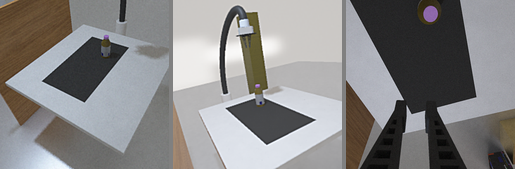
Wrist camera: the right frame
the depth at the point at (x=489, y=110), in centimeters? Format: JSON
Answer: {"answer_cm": 65.9}
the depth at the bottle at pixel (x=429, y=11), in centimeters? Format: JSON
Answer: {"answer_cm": 28.8}
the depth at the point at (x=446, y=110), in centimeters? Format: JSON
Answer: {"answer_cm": 64.5}
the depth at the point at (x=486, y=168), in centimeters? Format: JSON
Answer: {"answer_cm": 219.5}
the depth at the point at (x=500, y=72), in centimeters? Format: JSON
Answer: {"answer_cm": 55.2}
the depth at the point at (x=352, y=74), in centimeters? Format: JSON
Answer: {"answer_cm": 51.3}
